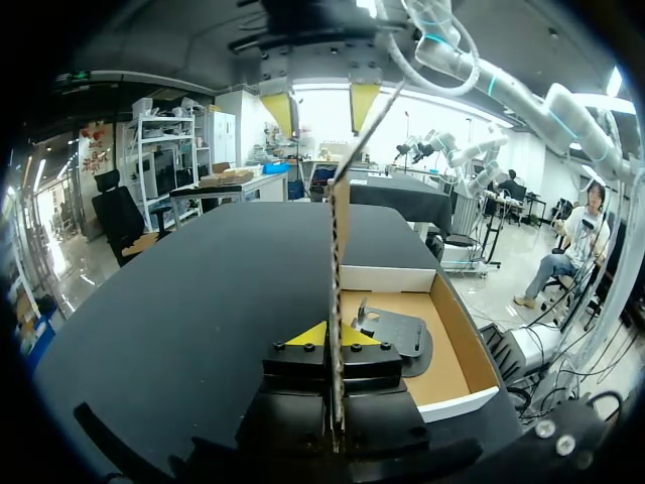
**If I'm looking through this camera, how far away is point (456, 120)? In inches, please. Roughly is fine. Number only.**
139

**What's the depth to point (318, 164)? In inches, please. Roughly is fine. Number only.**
163

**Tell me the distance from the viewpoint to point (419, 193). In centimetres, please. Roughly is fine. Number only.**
114

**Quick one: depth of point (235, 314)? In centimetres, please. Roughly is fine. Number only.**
25

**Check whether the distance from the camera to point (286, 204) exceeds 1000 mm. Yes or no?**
No

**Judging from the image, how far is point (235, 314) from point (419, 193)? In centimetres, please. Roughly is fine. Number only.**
117

